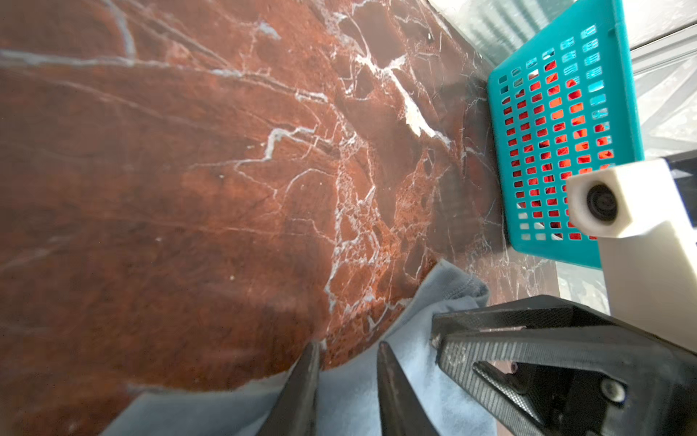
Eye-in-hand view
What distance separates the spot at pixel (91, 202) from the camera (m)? The camera is 0.07 m from the spot at pixel (91, 202).
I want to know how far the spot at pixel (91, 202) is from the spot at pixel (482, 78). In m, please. ~0.34 m
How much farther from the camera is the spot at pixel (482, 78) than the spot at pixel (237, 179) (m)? Roughly 0.19 m farther from the camera.
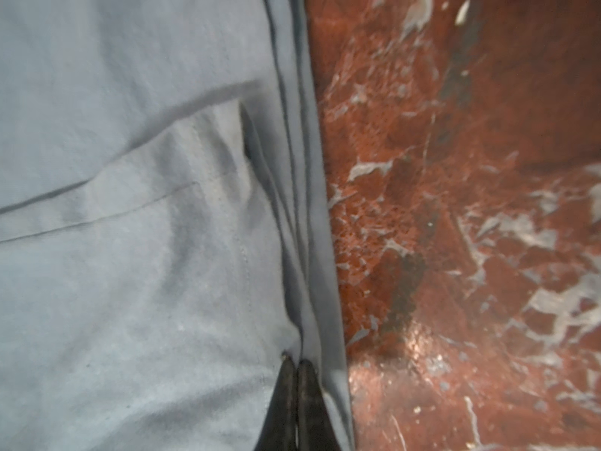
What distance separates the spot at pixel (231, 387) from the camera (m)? The camera is 0.10 m from the spot at pixel (231, 387).
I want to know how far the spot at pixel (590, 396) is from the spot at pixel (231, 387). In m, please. ~0.13 m
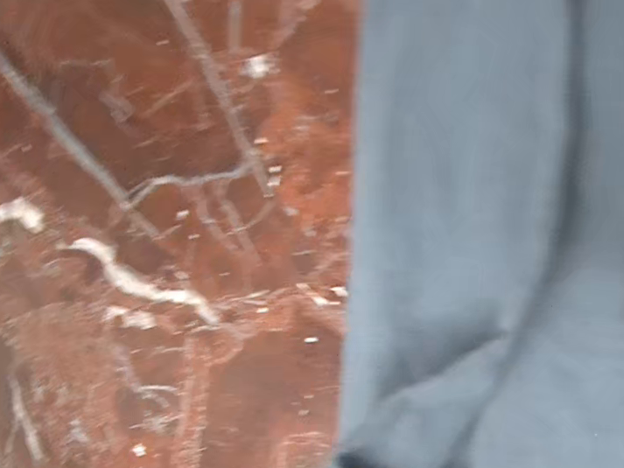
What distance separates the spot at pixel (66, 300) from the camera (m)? The camera is 0.37 m from the spot at pixel (66, 300).
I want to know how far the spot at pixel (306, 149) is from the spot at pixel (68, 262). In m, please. ~0.17 m
